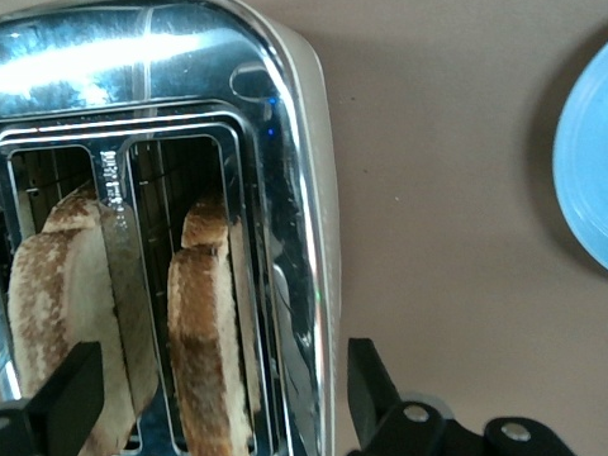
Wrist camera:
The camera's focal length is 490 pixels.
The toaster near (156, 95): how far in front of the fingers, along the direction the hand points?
22 mm along the approach axis.

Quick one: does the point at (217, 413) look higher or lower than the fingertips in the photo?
The point at (217, 413) is lower in the photo.

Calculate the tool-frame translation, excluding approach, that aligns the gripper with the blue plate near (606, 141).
You'd move 237 mm right and 68 mm up.

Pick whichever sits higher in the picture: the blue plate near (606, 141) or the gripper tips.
The blue plate near (606, 141) is higher in the picture.

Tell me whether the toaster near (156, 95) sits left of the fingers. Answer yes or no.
yes

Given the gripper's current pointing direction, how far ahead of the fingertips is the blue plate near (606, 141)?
159 mm or so.

